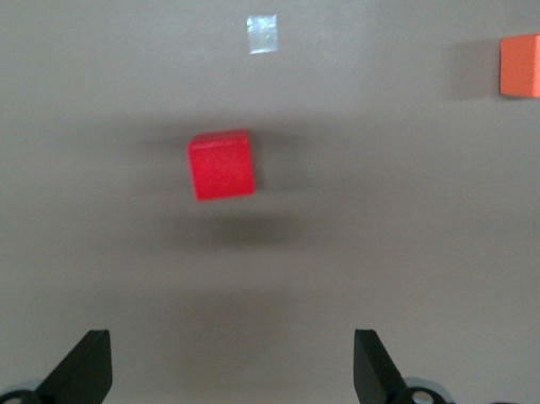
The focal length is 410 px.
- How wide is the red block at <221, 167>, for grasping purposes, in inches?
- 2.0 inches
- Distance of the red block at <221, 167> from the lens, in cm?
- 33.1 centimeters
